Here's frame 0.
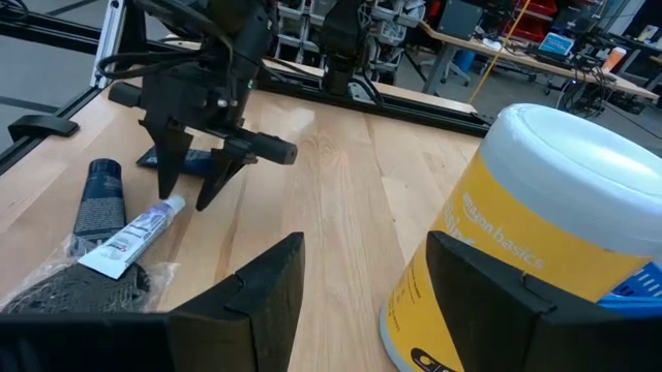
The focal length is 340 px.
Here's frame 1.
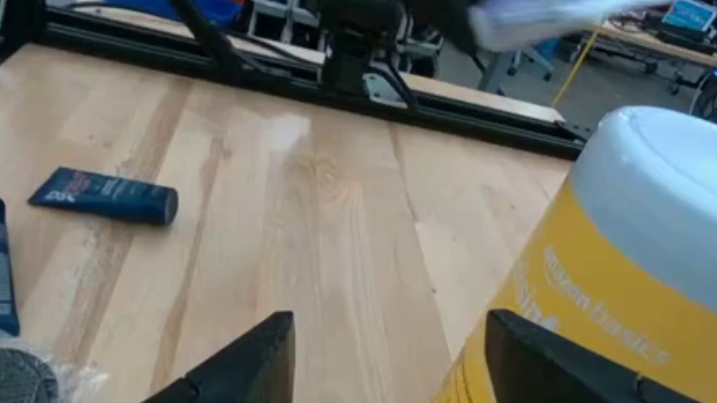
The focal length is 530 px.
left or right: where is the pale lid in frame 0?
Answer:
right
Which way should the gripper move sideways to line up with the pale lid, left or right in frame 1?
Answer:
right
